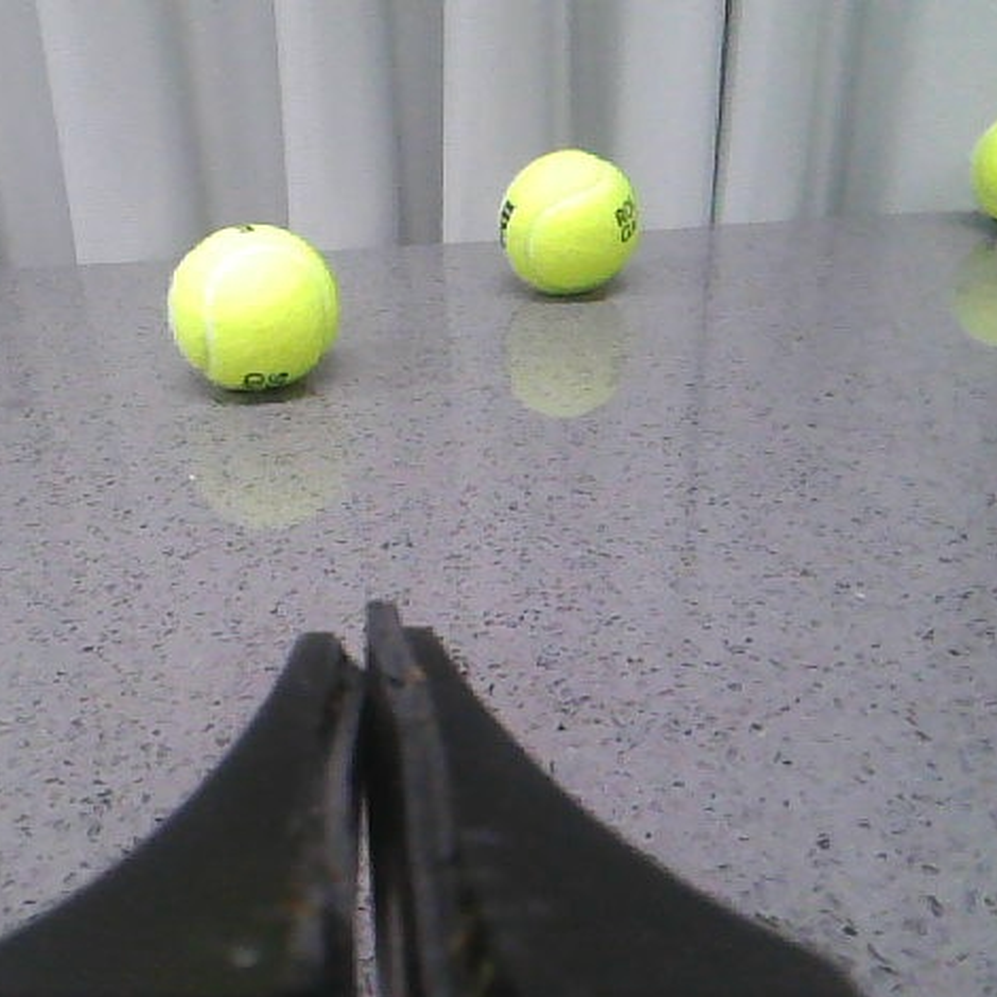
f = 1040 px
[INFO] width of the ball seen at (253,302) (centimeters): 7.1
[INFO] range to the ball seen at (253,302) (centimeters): 41.5
